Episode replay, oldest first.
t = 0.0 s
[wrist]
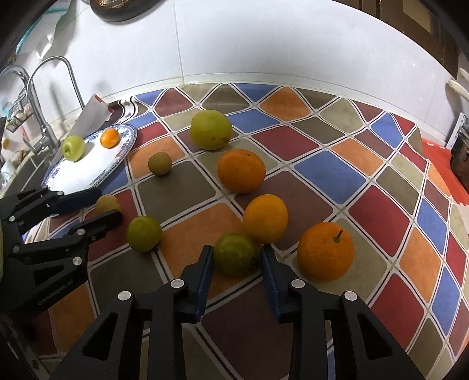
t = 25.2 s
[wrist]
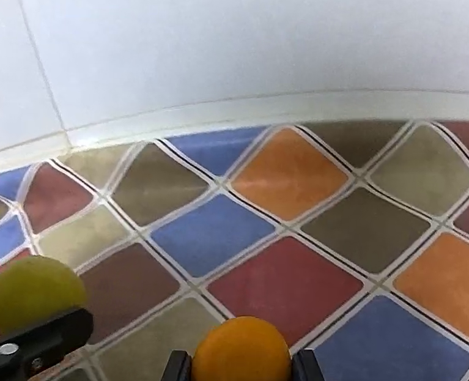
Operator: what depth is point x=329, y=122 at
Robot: 28.6 centimetres
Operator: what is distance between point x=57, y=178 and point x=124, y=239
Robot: 11.0 centimetres
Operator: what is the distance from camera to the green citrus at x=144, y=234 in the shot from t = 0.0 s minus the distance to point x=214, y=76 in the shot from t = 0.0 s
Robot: -17.1 centimetres
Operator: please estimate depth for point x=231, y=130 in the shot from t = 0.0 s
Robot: 19.4 centimetres
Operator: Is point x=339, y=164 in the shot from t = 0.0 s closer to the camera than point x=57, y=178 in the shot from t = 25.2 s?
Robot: Yes
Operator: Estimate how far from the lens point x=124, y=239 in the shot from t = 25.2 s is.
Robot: 27.5 centimetres
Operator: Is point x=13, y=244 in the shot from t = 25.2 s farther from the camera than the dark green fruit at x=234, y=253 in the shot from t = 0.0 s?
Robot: Yes
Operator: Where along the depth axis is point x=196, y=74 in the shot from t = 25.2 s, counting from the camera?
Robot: 30.2 centimetres
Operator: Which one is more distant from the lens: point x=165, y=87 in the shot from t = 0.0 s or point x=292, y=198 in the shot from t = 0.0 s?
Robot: Point x=165, y=87 in the shot from t = 0.0 s
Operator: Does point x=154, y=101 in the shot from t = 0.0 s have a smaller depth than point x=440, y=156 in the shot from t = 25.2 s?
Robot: No
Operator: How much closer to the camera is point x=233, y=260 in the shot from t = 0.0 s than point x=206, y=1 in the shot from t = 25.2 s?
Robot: 15.8 centimetres
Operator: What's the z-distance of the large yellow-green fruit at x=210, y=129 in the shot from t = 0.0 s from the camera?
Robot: 18.3 centimetres
